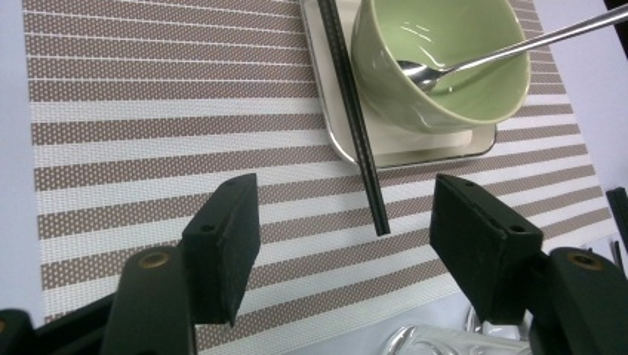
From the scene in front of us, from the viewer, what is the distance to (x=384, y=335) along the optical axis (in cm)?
19.9

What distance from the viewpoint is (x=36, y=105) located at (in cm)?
15.7

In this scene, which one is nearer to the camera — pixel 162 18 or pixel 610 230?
pixel 162 18

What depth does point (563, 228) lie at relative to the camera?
0.954 feet

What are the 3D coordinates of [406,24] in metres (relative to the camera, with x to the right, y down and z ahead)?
(0.069, -0.112, 0.234)

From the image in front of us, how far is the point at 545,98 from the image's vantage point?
32.8cm

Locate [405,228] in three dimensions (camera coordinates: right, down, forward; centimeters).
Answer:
(6.4, 3.6, 22.3)

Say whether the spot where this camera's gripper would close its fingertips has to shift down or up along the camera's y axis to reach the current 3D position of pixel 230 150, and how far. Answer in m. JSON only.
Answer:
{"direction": "up", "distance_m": 0.023}

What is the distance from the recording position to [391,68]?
0.165m

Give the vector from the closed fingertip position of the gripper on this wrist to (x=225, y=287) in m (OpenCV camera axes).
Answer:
(-0.031, 0.019, -0.039)

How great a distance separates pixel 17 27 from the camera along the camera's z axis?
6.36 inches

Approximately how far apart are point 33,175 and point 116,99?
53 millimetres

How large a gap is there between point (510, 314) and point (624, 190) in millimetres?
379

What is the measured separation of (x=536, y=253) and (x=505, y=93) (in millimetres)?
173

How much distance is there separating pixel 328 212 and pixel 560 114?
294 mm

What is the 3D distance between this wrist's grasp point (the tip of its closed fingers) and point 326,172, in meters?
0.098

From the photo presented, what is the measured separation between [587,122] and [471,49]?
0.720ft

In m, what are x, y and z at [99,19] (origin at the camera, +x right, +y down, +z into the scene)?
(-0.119, -0.088, 0.178)

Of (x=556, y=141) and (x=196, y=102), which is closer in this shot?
(x=196, y=102)

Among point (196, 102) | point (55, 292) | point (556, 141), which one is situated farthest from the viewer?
point (556, 141)

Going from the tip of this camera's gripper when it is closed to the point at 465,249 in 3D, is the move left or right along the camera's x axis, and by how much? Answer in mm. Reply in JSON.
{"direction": "right", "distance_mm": 31}

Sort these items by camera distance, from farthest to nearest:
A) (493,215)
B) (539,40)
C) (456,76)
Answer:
(456,76) → (539,40) → (493,215)

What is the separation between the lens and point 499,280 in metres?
0.074

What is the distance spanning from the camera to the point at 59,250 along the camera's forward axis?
14.7 cm

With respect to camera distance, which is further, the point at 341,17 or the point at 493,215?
the point at 341,17

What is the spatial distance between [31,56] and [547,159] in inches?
15.65

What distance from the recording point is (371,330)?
0.196m
